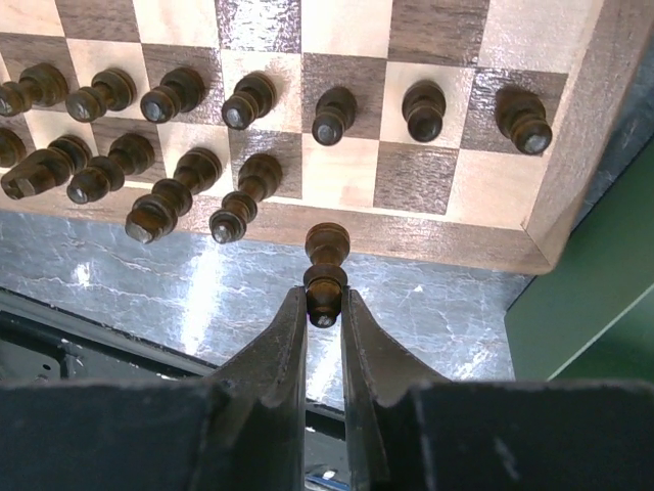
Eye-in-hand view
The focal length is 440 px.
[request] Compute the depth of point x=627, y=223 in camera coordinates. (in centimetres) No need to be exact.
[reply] Around 17 centimetres
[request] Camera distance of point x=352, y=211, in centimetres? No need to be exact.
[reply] Around 19 centimetres
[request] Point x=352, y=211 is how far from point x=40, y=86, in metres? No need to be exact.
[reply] Around 0.13 metres
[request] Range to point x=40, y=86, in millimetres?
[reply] Around 169 millimetres
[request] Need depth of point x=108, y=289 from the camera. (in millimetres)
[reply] Around 280 millimetres
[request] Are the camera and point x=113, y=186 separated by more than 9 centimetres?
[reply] Yes
